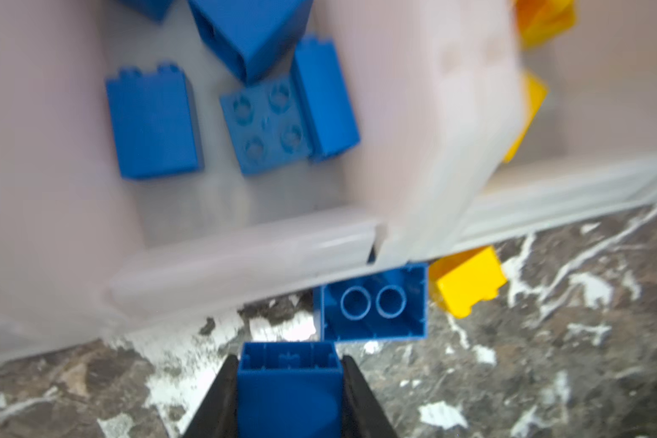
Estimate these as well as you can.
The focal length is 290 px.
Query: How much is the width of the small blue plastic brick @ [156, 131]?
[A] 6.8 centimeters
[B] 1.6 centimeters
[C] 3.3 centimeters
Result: C
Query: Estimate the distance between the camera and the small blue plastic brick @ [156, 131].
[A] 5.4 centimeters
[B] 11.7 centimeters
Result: B
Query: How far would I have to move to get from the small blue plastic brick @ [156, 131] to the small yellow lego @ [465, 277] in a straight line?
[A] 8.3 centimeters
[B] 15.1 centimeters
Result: B
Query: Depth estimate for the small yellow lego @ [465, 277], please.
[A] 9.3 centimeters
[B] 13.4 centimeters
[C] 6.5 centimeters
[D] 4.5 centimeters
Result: B
